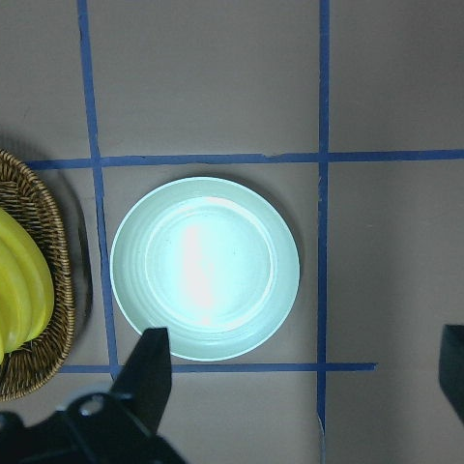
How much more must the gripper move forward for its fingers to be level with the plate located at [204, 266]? 31.9 centimeters.
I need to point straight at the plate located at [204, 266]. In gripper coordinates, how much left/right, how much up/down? Left: 9.1 centimeters / down: 6.7 centimeters.
